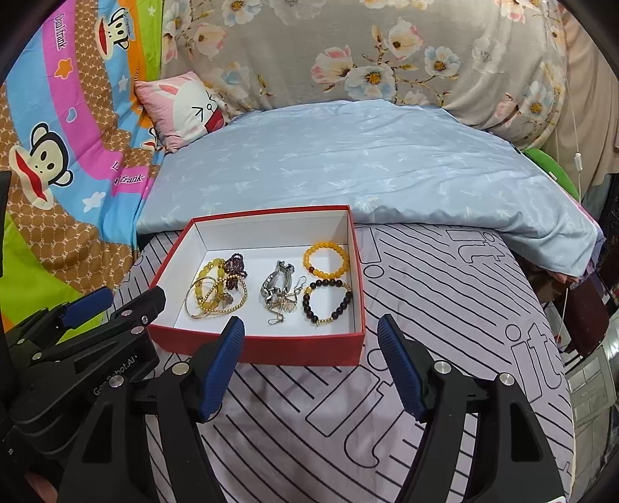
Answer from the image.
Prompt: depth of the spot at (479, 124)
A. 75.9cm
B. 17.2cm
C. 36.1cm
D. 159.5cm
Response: A. 75.9cm

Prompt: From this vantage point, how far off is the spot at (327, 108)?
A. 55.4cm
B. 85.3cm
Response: B. 85.3cm

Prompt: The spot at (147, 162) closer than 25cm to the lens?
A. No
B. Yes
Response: A. No

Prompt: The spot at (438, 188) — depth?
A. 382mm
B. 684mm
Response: A. 382mm

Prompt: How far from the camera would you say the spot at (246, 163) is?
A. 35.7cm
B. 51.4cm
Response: B. 51.4cm

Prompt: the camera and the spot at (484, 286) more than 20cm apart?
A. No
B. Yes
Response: B. Yes

